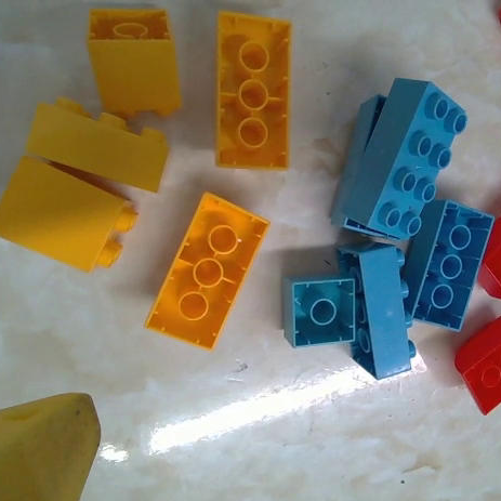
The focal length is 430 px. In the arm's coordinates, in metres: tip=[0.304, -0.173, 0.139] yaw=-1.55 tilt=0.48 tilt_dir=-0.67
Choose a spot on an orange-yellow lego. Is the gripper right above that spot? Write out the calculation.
Orange-yellow lego: at (132, 53)
Where the gripper would land: (230, 310)
Error right in the image ≈ -0.041 m
Error up in the image ≈ 0.108 m
Image right, in the arm's axes = (cos(yaw), sin(yaw)) = (cos(-1.55), sin(-1.55)) = (0.021, -1.000)
Image up, in the arm's axes = (-sin(yaw), cos(yaw)) = (1.000, 0.021)
Move = error right × image right + error up × image up = -0.041 × (0.021, -1.000) + 0.108 × (1.000, 0.021) = (0.107, 0.043) m
New position = tip + move = (0.304, -0.173) + (0.107, 0.043) = (0.411, -0.130) m
Length of the move = √(0.107² + 0.043²) = 0.115 m
Lined up (within 0.02 m)? 0.115 ≥ 0.02, so no
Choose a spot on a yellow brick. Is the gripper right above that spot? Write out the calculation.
Yellow brick: at (101, 148)
Where the gripper would land: (230, 310)
Error right in the image ≈ -0.053 m
Error up in the image ≈ 0.071 m
Image right, in the arm's axes = (cos(yaw), sin(yaw)) = (cos(-1.55), sin(-1.55)) = (0.021, -1.000)
Image up, in the arm's axes = (-sin(yaw), cos(yaw)) = (1.000, 0.021)
Move = error right × image right + error up × image up = -0.053 × (0.021, -1.000) + 0.071 × (1.000, 0.021) = (0.070, 0.054) m
New position = tip + move = (0.304, -0.173) + (0.070, 0.054) = (0.374, -0.119) m
Length of the move = √(0.070² + 0.054²) = 0.088 m
Lined up (within 0.02 m)? 0.088 ≥ 0.02, so no
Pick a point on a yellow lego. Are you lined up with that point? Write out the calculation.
Yellow lego: at (252, 134)
Where the gripper would land: (230, 310)
Error right in the image ≈ 0.009 m
Error up in the image ≈ 0.082 m
Image right, in the arm's axes = (cos(yaw), sin(yaw)) = (cos(-1.55), sin(-1.55)) = (0.021, -1.000)
Image up, in the arm's axes = (-sin(yaw), cos(yaw)) = (1.000, 0.021)
Move = error right × image right + error up × image up = 0.009 × (0.021, -1.000) + 0.082 × (1.000, 0.021) = (0.082, -0.007) m
New position = tip + move = (0.304, -0.173) + (0.082, -0.007) = (0.386, -0.180) m
Length of the move = √(0.082² + (-0.007)²) = 0.082 m
Lined up (within 0.02 m)? 0.082 ≥ 0.02, so no
